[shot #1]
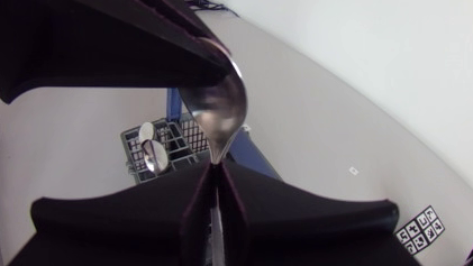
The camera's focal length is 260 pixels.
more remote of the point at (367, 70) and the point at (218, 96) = The point at (367, 70).
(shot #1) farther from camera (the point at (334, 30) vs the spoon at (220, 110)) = The point at (334, 30).
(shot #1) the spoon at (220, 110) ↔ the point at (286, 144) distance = 417 millimeters.
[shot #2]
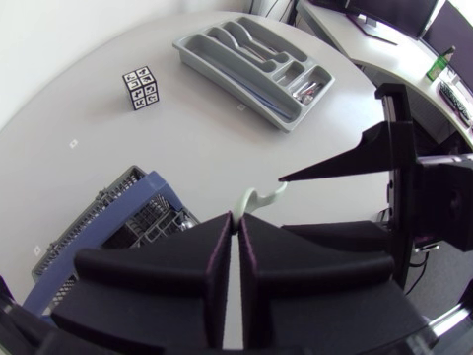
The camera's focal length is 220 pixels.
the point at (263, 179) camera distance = 414 millimeters.
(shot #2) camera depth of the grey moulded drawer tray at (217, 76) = 451 millimeters.
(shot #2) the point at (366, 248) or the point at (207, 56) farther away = The point at (207, 56).
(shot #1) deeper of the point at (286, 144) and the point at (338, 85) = The point at (338, 85).
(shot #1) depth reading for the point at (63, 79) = 66 millimeters.
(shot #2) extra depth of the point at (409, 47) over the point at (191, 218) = 757 millimeters.
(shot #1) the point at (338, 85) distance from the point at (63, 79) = 724 millimeters.
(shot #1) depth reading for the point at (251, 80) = 630 millimeters.
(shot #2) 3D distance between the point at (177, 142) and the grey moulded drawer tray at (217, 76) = 172 millimeters.
